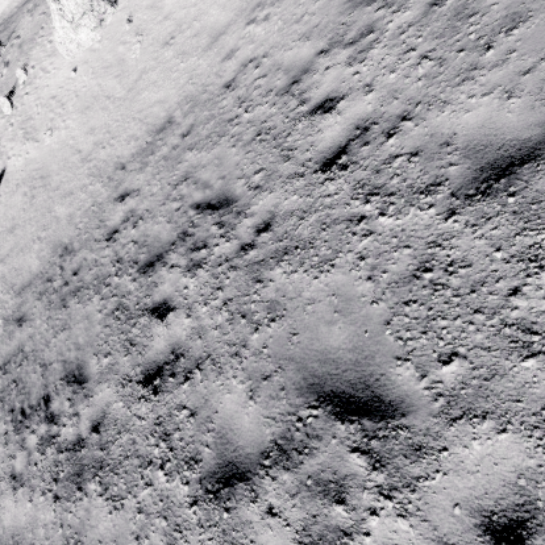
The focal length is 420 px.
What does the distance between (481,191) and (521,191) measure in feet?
1.14

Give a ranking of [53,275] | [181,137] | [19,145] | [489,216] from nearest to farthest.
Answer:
[489,216] < [181,137] < [53,275] < [19,145]

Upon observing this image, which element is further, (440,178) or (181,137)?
(181,137)

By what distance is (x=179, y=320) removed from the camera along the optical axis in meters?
6.57

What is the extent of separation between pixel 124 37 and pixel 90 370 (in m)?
10.6

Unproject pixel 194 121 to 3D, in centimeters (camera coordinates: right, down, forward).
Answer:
(-173, -335, 888)

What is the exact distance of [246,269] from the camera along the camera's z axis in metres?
5.97

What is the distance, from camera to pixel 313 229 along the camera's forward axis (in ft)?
17.6

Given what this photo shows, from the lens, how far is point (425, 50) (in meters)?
5.02

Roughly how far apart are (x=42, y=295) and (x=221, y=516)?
7.96m

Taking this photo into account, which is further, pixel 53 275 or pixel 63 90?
pixel 63 90

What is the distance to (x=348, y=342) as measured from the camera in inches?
173

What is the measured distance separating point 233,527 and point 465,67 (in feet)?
17.8

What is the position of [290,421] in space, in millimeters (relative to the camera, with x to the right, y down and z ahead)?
(172, 1474, 4528)

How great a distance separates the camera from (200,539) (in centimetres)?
482

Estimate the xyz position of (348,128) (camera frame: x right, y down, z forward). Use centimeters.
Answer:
(103, -198, 556)

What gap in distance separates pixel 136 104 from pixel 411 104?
875 cm

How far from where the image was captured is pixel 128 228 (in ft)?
29.3

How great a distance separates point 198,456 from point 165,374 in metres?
1.43

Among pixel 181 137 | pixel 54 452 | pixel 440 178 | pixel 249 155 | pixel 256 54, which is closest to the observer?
pixel 440 178

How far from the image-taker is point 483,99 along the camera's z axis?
13.8ft

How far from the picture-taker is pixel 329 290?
4.81 metres

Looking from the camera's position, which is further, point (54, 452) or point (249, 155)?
point (54, 452)
